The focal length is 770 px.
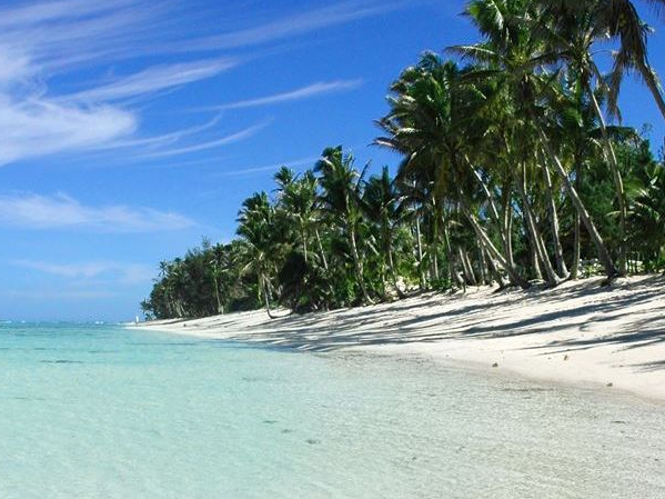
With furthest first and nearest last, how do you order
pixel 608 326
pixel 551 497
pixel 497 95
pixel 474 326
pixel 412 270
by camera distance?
pixel 412 270 → pixel 497 95 → pixel 474 326 → pixel 608 326 → pixel 551 497

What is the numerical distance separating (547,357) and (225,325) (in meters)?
52.2

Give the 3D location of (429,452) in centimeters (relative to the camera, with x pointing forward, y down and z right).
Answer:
(667, 173, 81)

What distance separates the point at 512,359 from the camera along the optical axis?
15.2 meters

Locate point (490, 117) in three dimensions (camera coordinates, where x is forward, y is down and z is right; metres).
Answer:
(30.25, -5.04, 5.97)

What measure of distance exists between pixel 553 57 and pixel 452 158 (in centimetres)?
843

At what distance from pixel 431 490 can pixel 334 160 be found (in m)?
40.2

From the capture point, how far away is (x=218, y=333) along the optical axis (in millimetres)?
49978

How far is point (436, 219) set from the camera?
36.2 m

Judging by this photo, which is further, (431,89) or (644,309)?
(431,89)

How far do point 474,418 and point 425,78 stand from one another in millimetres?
26687

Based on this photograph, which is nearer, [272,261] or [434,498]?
[434,498]

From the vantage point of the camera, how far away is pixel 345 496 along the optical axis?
5.25m

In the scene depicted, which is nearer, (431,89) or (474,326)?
(474,326)

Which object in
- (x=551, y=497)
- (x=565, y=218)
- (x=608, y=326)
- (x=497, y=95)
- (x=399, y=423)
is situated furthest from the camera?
(x=565, y=218)

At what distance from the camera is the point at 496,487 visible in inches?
213

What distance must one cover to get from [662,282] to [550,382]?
1390 cm

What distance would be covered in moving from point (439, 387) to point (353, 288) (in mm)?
38707

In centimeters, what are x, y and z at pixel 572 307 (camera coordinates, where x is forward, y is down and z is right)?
(2273, 164, 677)

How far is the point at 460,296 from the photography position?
37295mm

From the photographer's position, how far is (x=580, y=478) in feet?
18.4

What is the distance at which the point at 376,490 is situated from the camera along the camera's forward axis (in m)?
5.40

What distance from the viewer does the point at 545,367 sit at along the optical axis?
13.6 metres
